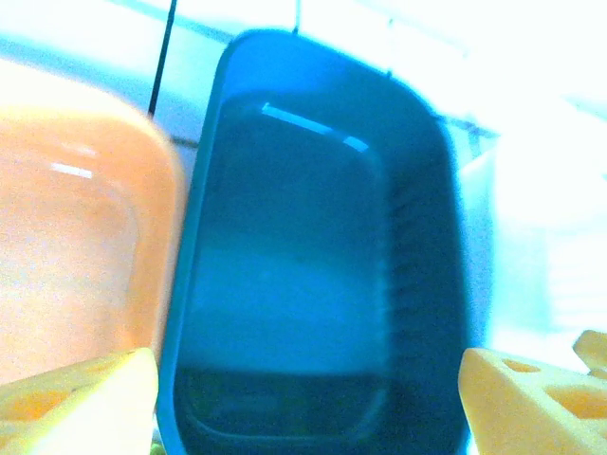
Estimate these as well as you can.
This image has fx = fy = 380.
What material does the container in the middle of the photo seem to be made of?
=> Smooth plastic
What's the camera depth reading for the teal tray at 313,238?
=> approximately 259 millimetres
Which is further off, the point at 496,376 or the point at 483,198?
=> the point at 483,198
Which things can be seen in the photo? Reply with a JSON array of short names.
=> ["blue bin", "orange bin", "pale translucent bin", "gripper fingers", "white tiled surface"]
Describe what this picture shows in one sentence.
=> A gripper's yellowish fingers are held over an empty blue bin, with an orange bin to its left and a pale, washed-out bin to its right on a white surface.
